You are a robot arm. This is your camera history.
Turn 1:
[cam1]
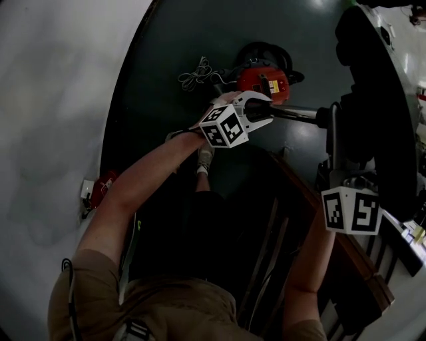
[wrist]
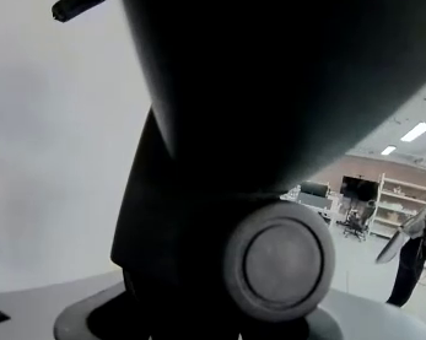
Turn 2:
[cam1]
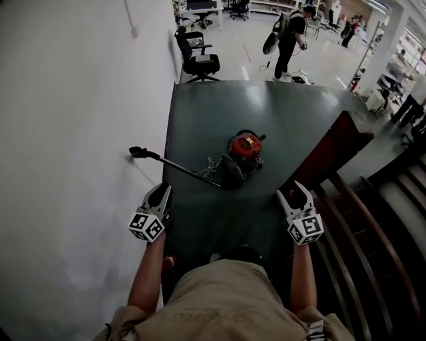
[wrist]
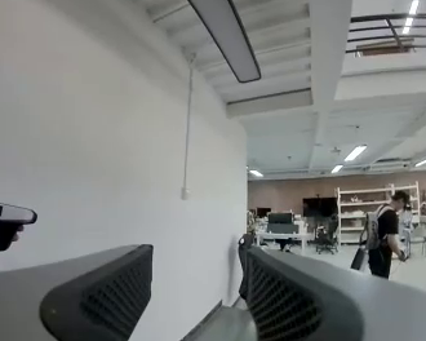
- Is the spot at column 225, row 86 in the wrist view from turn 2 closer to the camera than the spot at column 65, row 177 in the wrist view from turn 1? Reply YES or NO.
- NO
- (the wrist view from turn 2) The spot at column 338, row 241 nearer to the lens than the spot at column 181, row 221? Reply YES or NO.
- NO
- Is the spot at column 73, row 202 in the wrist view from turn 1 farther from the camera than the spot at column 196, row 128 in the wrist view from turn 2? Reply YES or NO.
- NO
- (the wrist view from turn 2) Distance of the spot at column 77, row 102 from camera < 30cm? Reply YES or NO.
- NO
